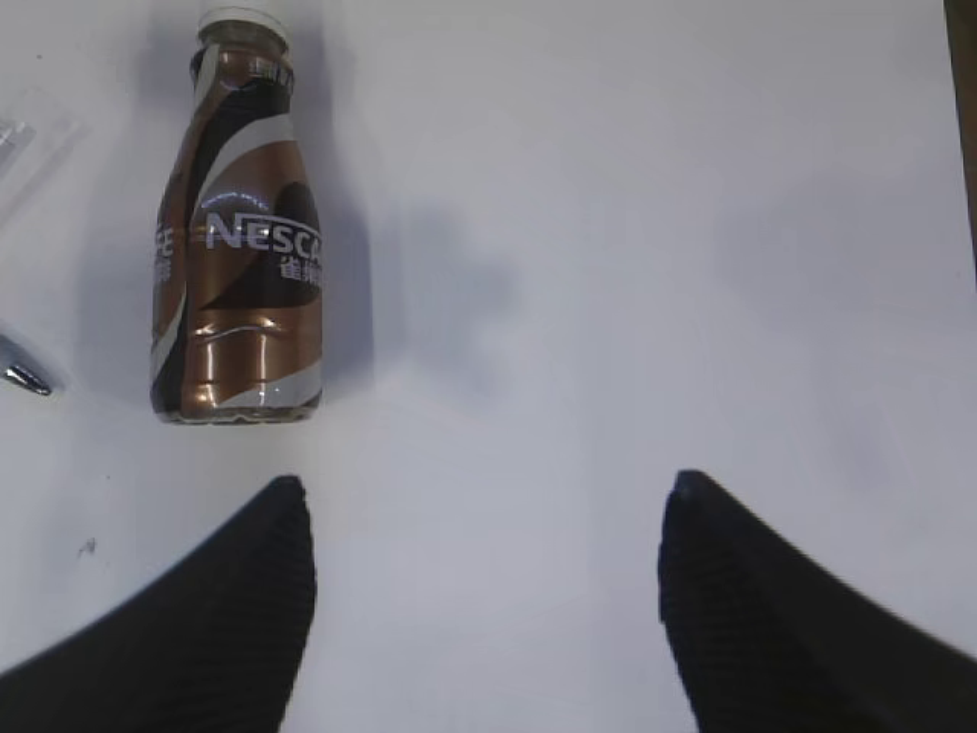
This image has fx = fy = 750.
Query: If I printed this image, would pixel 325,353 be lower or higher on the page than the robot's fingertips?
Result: Pixel 325,353 is higher in the image.
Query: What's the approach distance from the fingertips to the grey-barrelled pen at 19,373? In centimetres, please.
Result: The grey-barrelled pen at 19,373 lies ahead of the gripper tips, along the gripper axis, by 16.1 centimetres.
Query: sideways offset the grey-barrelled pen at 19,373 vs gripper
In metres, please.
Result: The arm's lateral step to align the jaws with the grey-barrelled pen at 19,373 is 0.174 metres left.
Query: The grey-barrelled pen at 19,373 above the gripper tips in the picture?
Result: Yes.
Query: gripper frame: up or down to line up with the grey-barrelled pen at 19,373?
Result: To aim directly at the grey-barrelled pen at 19,373, the end effector must shift, in its own frame, down.
